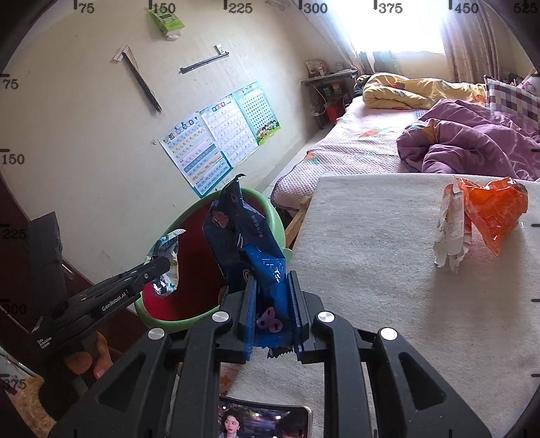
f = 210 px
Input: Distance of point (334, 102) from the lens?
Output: ~2292 millimeters
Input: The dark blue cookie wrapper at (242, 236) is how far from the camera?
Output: ~130 millimeters
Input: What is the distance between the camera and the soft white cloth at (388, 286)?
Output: ~183 millimeters
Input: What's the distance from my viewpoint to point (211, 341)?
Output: ~61 millimeters
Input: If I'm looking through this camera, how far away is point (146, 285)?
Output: ~267 millimeters
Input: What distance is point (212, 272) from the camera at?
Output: ~411 millimeters
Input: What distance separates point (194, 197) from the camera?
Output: ~1471 millimeters
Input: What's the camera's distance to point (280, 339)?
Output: ~91 millimeters
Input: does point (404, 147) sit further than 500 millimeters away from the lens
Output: yes
